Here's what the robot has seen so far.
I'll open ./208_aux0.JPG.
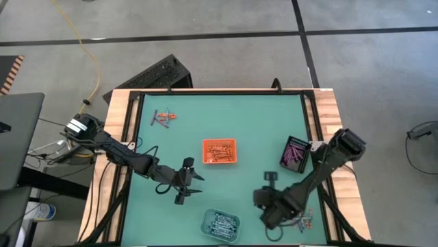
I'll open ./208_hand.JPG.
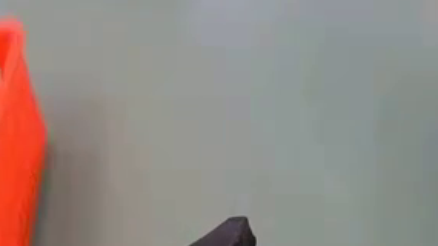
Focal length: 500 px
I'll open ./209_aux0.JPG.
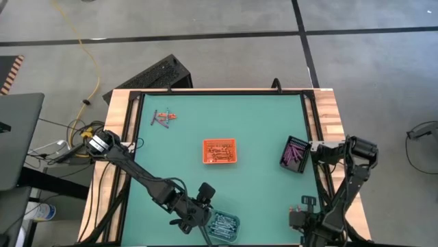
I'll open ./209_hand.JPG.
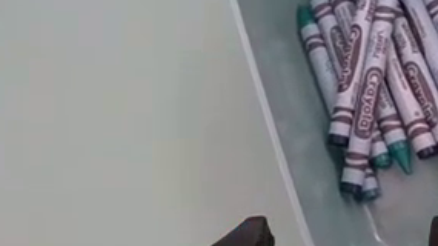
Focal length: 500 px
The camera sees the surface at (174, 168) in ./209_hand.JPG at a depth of 235 mm.
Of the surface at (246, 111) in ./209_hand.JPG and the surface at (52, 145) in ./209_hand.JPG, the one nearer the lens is the surface at (246, 111) in ./209_hand.JPG.
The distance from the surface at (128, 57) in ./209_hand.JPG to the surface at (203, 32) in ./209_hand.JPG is 42 mm.
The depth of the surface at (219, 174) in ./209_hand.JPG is 225 mm.
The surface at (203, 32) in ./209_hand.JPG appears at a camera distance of 246 mm.
